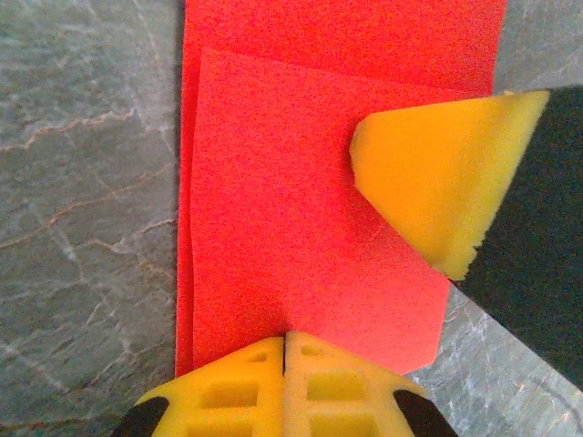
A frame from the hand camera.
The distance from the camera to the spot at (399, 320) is 11.4 centimeters.
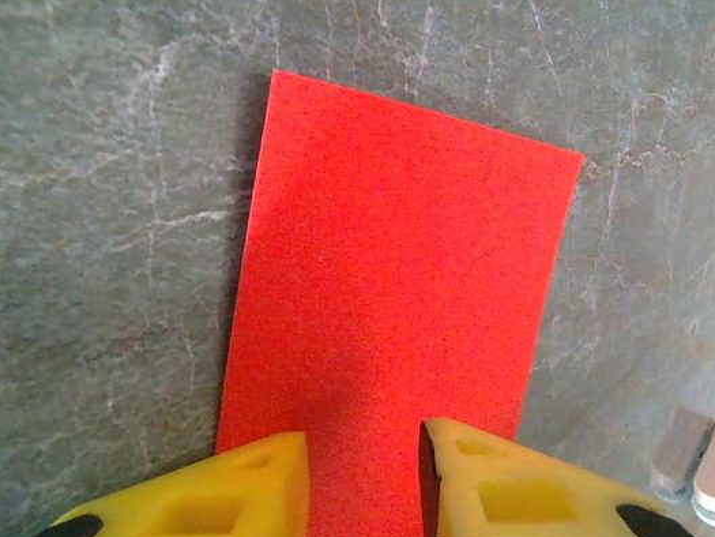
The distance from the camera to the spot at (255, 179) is 7.5 centimeters.
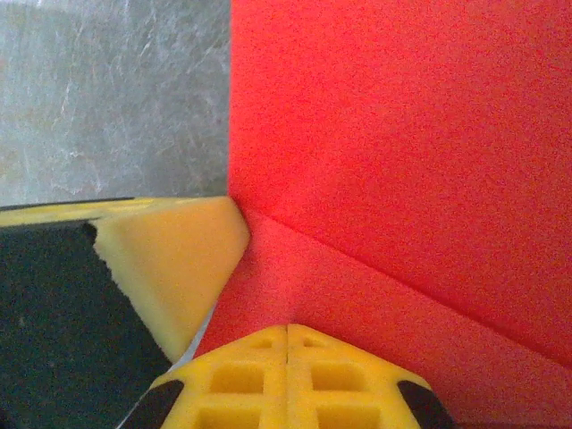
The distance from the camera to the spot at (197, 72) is 10.1 centimeters.
